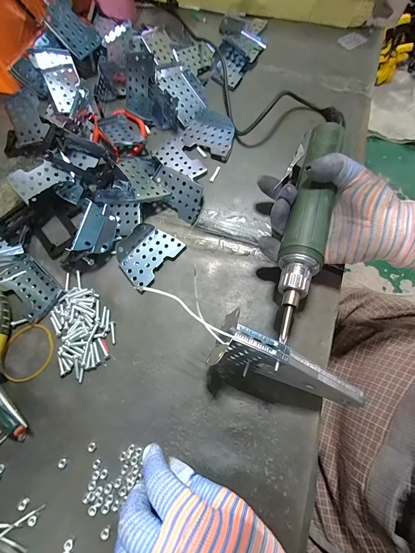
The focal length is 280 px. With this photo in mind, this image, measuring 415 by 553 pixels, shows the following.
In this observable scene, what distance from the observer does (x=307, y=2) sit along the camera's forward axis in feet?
1.395

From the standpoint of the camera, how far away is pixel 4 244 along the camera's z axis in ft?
1.023

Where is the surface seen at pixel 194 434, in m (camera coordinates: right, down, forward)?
(-0.012, 0.144, 0.253)

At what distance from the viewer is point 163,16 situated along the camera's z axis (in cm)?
45.3

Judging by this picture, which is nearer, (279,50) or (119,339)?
(119,339)

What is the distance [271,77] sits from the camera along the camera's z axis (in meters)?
0.415

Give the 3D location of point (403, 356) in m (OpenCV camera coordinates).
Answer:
(0.231, 0.094, 0.327)

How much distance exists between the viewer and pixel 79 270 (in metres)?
0.311

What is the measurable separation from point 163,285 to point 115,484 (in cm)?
18.5

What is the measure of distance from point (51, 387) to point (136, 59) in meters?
0.396

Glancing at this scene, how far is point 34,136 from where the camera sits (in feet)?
1.180

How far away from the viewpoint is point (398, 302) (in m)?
0.429

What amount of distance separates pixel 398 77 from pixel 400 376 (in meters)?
1.766

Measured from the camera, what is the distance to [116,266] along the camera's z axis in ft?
1.019

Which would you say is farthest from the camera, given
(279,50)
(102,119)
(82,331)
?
(279,50)

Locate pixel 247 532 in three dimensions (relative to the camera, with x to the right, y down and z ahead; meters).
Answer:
(0.027, 0.176, 0.190)

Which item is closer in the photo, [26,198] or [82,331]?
[82,331]

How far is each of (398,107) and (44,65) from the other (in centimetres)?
167.1

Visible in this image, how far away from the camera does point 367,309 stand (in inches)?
17.28

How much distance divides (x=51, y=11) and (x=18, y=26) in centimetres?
4.9

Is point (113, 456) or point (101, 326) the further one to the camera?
point (101, 326)

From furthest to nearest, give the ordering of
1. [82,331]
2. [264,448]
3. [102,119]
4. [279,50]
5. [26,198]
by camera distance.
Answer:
[279,50] > [102,119] > [26,198] > [82,331] > [264,448]
